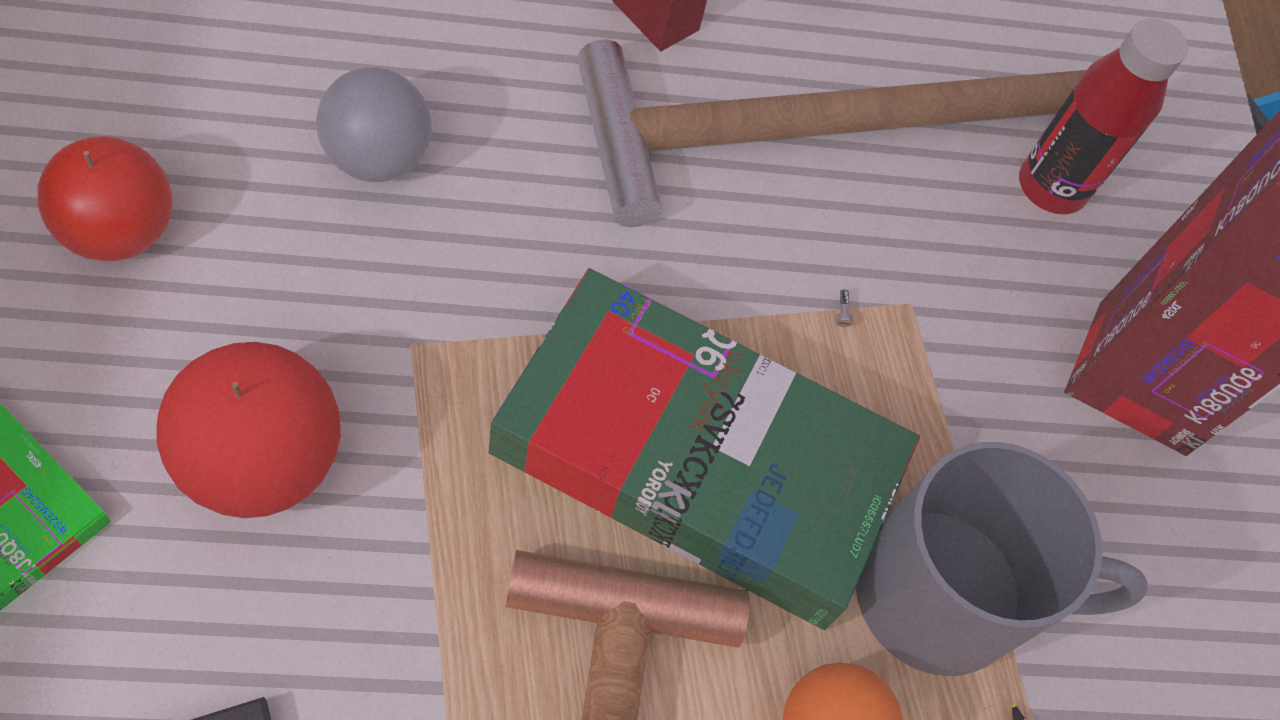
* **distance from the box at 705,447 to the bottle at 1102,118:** 11.1in.
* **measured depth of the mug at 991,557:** 24.9in.
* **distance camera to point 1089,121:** 26.6in.
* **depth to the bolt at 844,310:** 26.9in.
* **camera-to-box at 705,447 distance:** 23.6in.
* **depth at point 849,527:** 23.3in.
